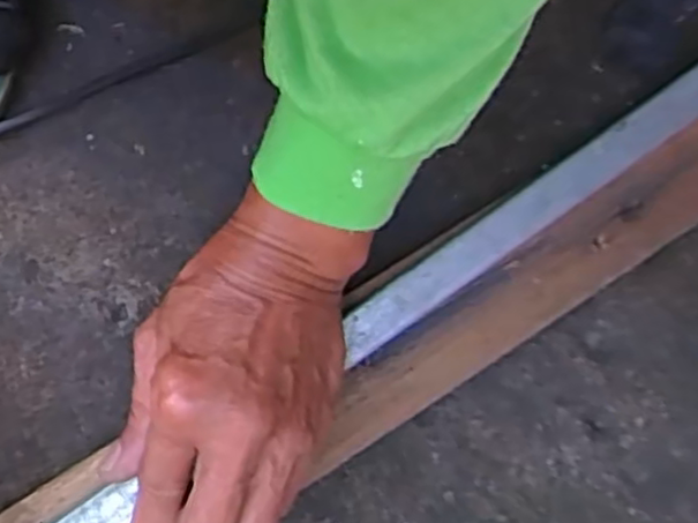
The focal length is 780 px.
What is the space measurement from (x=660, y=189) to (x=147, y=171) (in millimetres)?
252

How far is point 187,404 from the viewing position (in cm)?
28.7

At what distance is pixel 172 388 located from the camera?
289 mm

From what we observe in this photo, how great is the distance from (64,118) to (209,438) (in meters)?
0.190

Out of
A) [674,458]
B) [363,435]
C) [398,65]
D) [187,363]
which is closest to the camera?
[398,65]

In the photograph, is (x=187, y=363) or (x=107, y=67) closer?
(x=187, y=363)

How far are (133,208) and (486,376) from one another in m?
0.191

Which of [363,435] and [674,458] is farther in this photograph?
[674,458]

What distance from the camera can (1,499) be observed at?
0.351m

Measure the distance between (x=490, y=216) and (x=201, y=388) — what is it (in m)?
0.159

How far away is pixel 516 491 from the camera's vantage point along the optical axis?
15.47 inches

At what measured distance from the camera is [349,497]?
0.380m

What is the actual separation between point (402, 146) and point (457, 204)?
136 mm

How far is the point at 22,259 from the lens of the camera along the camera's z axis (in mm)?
367

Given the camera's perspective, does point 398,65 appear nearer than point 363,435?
Yes

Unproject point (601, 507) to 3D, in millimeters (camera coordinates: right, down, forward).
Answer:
(112, 111, 398)

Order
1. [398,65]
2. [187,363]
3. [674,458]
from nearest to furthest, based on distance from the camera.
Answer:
[398,65]
[187,363]
[674,458]

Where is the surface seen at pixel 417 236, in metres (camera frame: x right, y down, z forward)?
(0.032, -0.014, 0.407)

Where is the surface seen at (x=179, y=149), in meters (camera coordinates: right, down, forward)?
(-0.088, -0.058, 0.389)

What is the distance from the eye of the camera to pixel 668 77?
421mm

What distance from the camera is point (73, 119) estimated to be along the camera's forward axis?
38.0cm

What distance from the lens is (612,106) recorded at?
42.2cm

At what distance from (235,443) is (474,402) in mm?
144
